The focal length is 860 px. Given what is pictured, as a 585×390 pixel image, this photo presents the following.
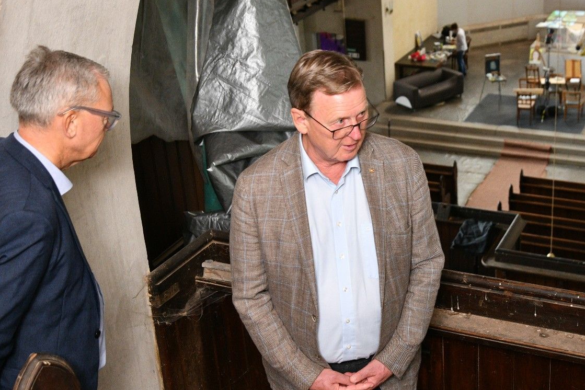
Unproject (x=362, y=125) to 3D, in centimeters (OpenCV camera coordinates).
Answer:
(16, -16, 197)

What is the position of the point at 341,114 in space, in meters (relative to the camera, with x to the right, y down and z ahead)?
(0.11, -0.18, 1.94)

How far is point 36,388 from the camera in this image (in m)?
1.61

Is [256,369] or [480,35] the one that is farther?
[480,35]

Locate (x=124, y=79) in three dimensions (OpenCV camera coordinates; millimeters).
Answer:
(-446, -308, 2330)

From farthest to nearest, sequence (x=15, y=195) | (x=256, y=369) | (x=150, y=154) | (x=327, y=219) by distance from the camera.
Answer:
(x=150, y=154)
(x=256, y=369)
(x=327, y=219)
(x=15, y=195)

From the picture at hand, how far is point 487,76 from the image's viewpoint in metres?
13.4

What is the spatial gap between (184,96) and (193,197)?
75 cm

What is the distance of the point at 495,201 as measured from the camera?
9.96 metres

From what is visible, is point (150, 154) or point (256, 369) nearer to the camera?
point (256, 369)

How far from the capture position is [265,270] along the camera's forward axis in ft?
7.04

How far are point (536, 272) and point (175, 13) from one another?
317 centimetres

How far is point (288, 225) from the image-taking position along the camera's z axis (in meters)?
2.08

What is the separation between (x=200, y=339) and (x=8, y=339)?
109 centimetres

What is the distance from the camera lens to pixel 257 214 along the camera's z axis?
208 centimetres

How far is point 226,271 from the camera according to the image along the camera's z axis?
272cm

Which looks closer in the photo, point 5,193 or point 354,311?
point 5,193

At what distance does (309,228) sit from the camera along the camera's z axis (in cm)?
209

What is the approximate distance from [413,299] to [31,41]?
1093mm

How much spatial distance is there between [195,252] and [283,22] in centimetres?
88

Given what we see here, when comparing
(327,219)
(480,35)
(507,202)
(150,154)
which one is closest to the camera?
(327,219)

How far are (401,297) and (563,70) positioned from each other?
11457 millimetres

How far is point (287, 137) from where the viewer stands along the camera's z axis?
303cm
